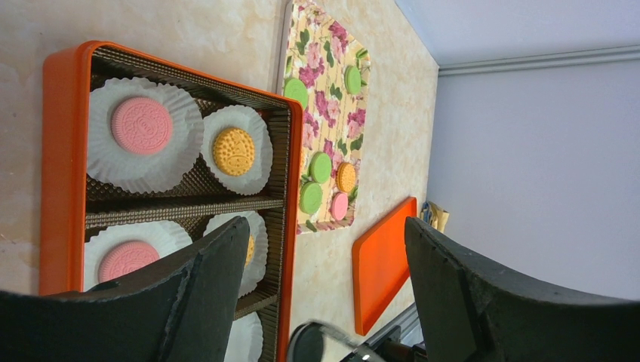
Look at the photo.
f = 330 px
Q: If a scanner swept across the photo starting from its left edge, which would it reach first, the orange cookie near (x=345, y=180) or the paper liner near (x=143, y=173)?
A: the paper liner
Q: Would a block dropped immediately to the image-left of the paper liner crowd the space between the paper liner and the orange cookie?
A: no
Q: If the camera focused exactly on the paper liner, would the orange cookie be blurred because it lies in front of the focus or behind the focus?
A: behind the focus
